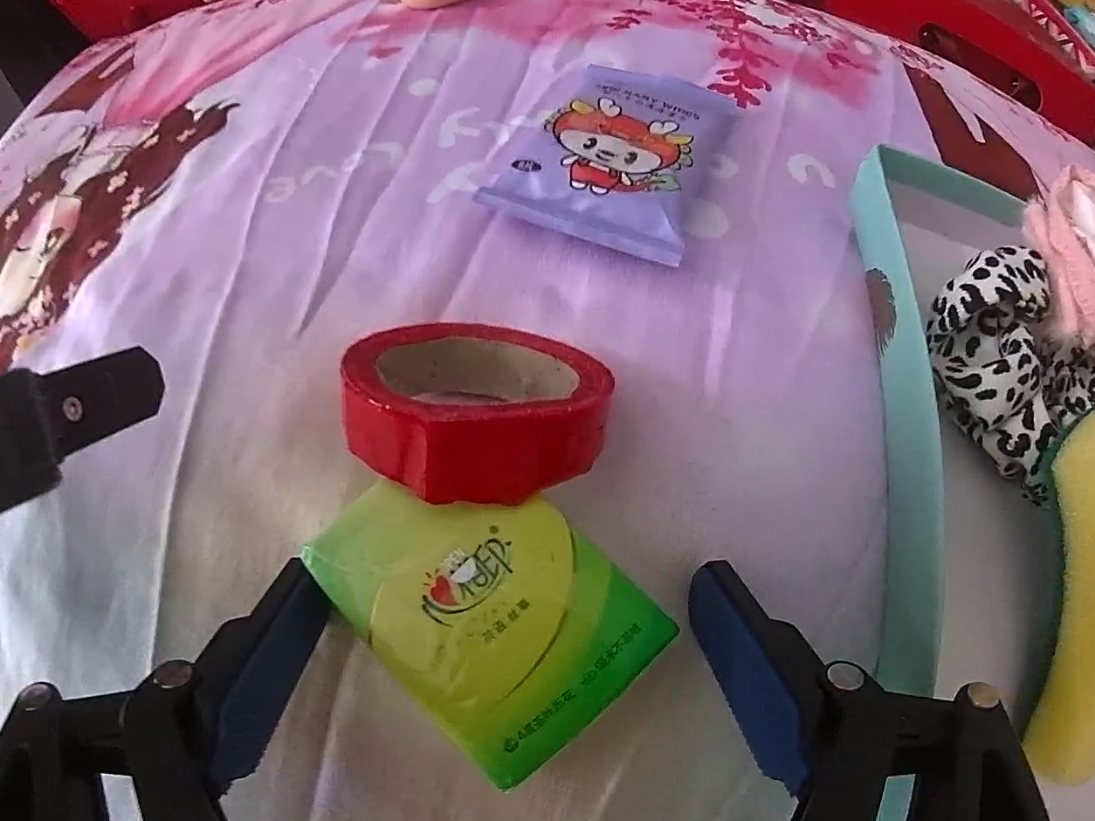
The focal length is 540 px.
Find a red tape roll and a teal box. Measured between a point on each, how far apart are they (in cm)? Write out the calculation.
Red tape roll: pixel (477, 408), depth ≈ 9.6 cm
Teal box: pixel (895, 325), depth ≈ 11.7 cm
Gap across the image ≈ 11.5 cm
Depth gap = 11.7 - 9.6 = 2.1 cm
Straight-line distance = sqrt(gap across the image^2 + depth gap^2) = sqrt(11.5^2 + 2.1^2) = 11.7 cm
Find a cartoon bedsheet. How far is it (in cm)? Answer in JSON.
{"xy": [318, 221], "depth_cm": 16.9}
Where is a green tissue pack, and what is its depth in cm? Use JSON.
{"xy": [493, 624], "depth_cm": 9.4}
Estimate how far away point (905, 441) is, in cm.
10.8
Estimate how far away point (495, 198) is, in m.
0.152
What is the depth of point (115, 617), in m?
0.119
